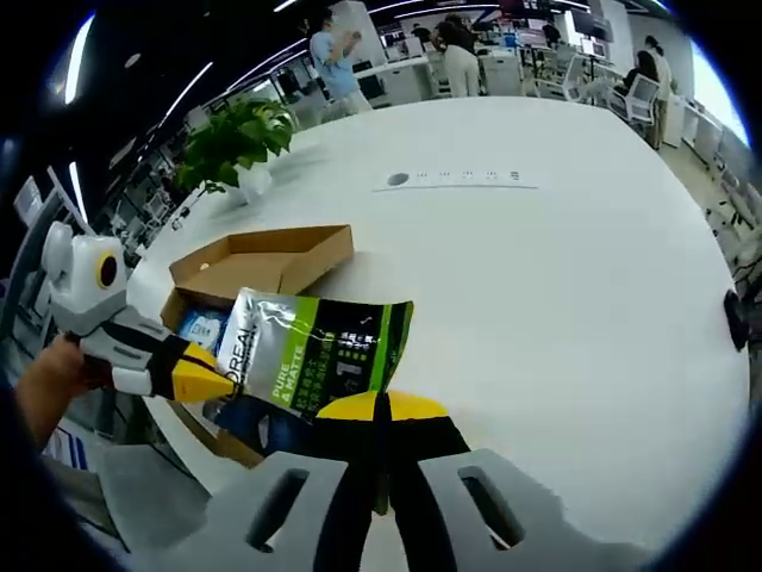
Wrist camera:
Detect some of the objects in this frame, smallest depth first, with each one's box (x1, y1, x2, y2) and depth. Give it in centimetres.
open cardboard box: [161, 225, 354, 467], 30.3 cm
blue plastic packet: [179, 309, 229, 356], 31.0 cm
green potted plant: [176, 101, 294, 203], 47.6 cm

